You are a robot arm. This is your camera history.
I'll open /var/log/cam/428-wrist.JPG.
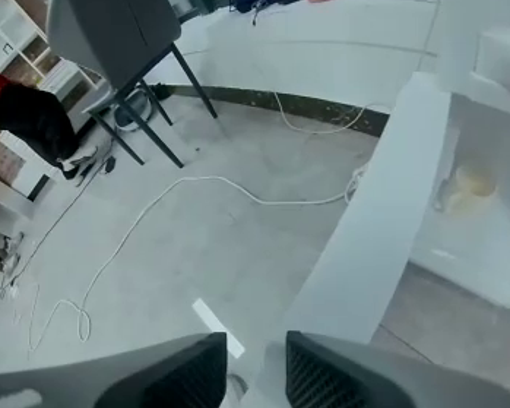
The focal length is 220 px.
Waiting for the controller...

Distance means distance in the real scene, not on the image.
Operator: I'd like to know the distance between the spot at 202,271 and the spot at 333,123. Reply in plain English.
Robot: roughly 25.5 inches
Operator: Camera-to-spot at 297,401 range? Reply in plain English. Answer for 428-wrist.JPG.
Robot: That's 3.2 inches.
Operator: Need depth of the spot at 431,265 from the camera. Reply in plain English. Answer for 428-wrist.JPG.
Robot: Somewhere near 14.0 inches.
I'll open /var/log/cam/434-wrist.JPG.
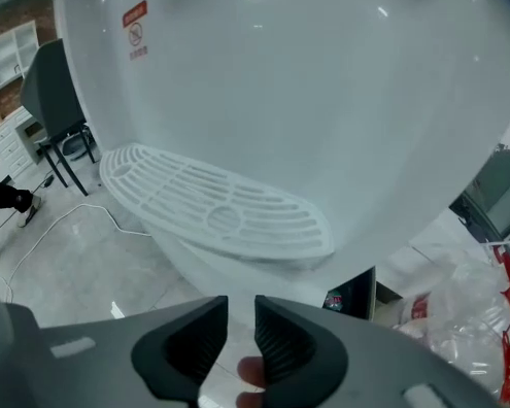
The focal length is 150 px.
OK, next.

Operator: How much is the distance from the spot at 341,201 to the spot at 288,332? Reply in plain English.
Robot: Roughly 3.0 inches.
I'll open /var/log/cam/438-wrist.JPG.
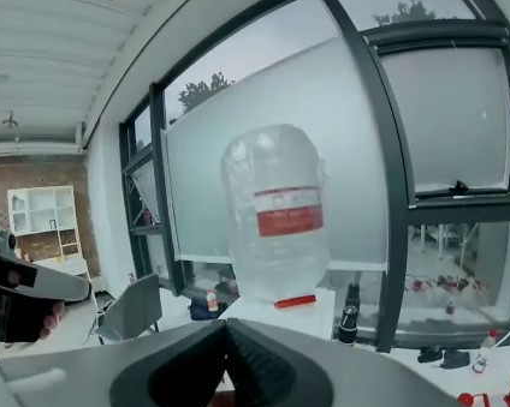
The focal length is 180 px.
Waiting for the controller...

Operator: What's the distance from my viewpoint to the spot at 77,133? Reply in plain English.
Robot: Maybe 79.3 inches.
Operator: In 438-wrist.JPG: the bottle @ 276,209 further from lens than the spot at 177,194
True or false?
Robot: false
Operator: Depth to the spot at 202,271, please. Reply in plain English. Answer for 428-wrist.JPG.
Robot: That's 24.2 inches.
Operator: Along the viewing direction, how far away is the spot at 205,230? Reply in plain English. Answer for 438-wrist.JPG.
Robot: Around 54.2 inches.
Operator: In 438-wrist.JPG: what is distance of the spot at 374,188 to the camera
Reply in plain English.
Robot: 31.0 inches, roughly.
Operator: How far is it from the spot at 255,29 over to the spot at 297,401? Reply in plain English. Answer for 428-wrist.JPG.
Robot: I'd say 33.1 inches.
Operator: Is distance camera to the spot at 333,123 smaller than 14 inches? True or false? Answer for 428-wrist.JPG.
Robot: false
